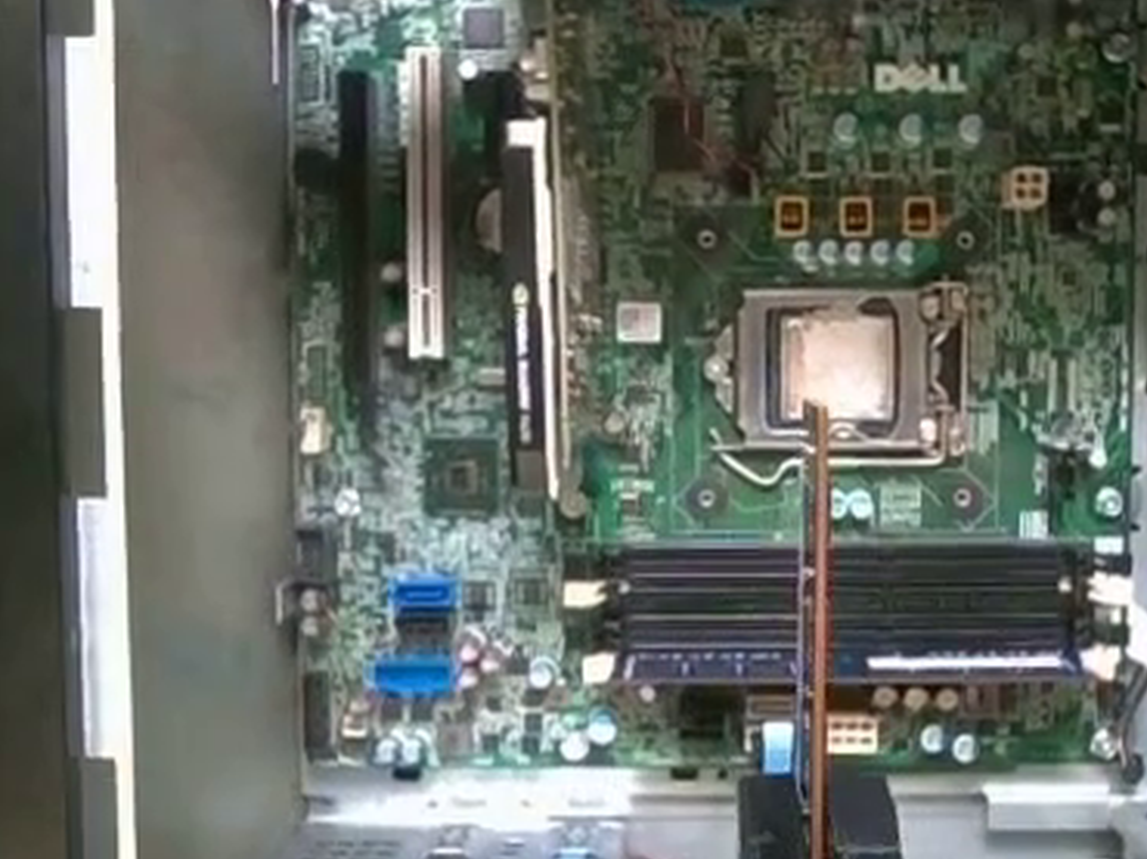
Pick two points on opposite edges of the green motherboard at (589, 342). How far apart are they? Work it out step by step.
Real size ≈ 24.4 cm
Opposite edges: (297, 341), (1131, 345)
Size in pixels = sqrt((1131 - 297)^2 + (345 - 341)^2) = 834 px
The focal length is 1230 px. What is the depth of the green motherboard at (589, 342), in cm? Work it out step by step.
Distance from the camera = focal length * real size / size in pixels = 1230 * 24.4 / 834 = 36.0 cm
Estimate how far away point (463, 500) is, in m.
0.361
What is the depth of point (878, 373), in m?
0.355
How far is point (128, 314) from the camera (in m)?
0.265
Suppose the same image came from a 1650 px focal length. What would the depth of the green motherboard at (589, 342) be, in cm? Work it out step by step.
Distance from the camera = focal length * real size / size in pixels = 1650 * 24.4 / 834 = 48.3 cm
